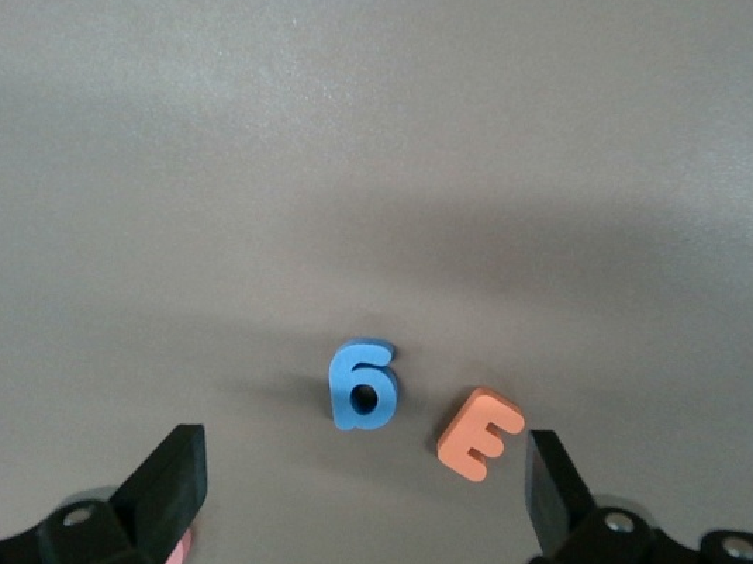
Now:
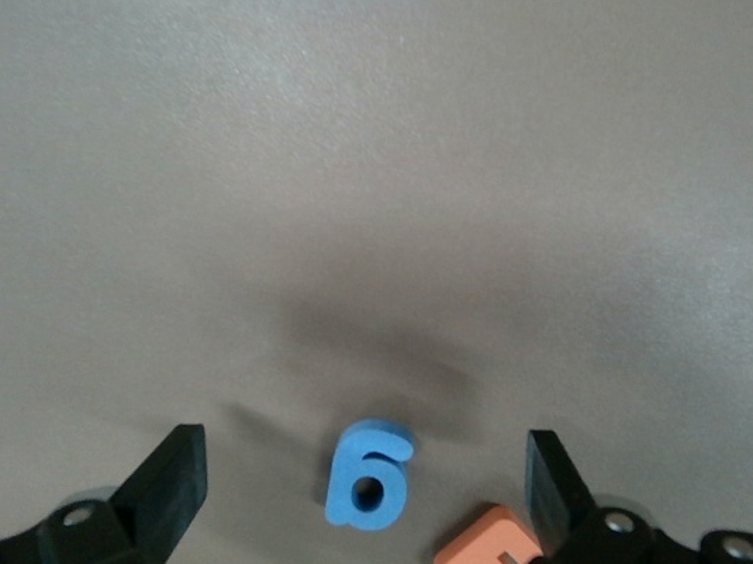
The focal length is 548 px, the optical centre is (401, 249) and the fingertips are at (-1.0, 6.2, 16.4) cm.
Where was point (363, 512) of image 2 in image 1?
[365, 415]
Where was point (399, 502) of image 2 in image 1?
[391, 400]
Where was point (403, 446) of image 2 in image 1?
[382, 353]
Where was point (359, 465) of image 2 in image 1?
[350, 376]
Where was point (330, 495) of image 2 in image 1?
[334, 407]
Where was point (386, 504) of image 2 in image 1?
[381, 403]
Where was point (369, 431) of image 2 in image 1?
[352, 346]
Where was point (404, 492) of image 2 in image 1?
[393, 391]
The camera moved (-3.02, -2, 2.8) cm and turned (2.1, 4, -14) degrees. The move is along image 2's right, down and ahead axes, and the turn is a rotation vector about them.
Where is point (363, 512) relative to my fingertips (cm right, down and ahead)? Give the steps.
Same point in image 1: (365, 415)
Lens distortion: small
Corrected for the turn = (365, 415) rotated by (-2.1, -4, 14) degrees = (284, 420)
Parallax in y = 420 - 512 = -92 px
Pixels from centre = 420 - 249 = 171 px
Depth = (focal length × move down - pixels from centre × move ahead) / parallax = (548 × (-2) - 171 × 2.8) / (-92) = (-1096 - 478.8) / (-92) = -1574.8 / (-92) = 17.1 cm
Right of the camera = (x - centre x) × depth / focal length = (363 - 401) × 17.1 / 548 = -1.2 cm
Down from the camera = (y - centre y) × depth / focal length = (512 - 249) × 17.1 / 548 = 8.2 cm
From the fingertips = (right, down, depth) - fingertips = (-1.2, 8.2, 17.1) - (-1.0, 6.2, 16.4) = (-0.2, 2.0, 0.7) cm
If I closed now, would that point be between the fingertips? no
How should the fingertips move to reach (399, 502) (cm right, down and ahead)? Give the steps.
Same point in image 1: (391, 400)
Lens distortion: small
Corrected for the turn = (391, 400) rotated by (-2.1, -4, 14) degrees = (313, 411)
Parallax in y = 411 - 502 = -91 px
Pixels from centre = 411 - 249 = 162 px
Depth = (focal length × move down - pixels from centre × move ahead) / parallax = (548 × (-2) - 162 × 2.8) / (-91) = (-1096 - 453.6) / (-91) = -1549.6 / (-91) = 17.0 cm
Right of the camera = (x - centre x) × depth / focal length = (399 - 401) × 17.0 / 548 = -0.1 cm
Down from the camera = (y - centre y) × depth / focal length = (502 - 249) × 17.0 / 548 = 7.8 cm
From the fingertips = (right, down, depth) - fingertips = (-0.1, 7.8, 17.0) - (-1.0, 6.2, 16.4) = (0.9, 1.6, 0.6) cm
If I closed now, would that point be between the fingertips? maybe
